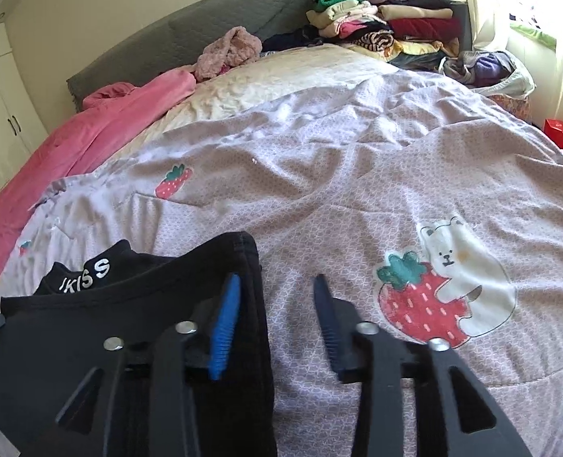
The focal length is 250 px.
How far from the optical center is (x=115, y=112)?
67.3cm

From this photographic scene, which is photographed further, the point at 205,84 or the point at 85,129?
the point at 205,84

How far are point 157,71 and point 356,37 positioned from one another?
1.402 m

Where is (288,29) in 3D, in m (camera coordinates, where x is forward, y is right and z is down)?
(1.291, 0.057, -1.365)

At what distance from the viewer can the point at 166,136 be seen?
41.7cm

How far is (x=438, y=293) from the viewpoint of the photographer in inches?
4.68

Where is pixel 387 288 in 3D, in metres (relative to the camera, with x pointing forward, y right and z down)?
(0.132, 0.062, 0.035)

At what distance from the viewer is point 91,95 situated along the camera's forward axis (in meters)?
0.882

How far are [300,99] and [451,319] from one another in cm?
38.8

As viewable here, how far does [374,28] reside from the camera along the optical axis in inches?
36.40

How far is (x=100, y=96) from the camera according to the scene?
36.38 inches

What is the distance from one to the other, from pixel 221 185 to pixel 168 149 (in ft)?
0.680

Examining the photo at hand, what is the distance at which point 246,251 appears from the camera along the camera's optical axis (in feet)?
0.446

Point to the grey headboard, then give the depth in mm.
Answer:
(182, 31), 1246 mm

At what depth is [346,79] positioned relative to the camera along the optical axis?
48.9 centimetres

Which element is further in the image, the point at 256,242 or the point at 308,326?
the point at 256,242

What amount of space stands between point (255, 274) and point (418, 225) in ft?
0.371

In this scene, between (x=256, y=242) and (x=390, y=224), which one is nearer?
(x=390, y=224)
